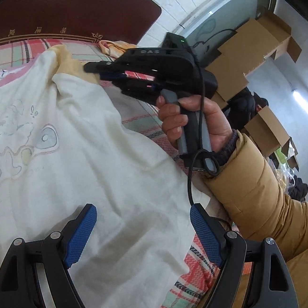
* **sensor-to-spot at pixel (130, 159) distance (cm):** 17.5
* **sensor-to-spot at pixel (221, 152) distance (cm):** 18.7
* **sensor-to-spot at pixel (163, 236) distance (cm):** 13.9
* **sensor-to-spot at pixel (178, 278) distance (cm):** 11.9
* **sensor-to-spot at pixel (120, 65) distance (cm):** 16.1
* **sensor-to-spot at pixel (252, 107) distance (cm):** 130.7
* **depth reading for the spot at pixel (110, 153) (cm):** 15.7
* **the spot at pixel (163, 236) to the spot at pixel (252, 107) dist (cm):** 171.7
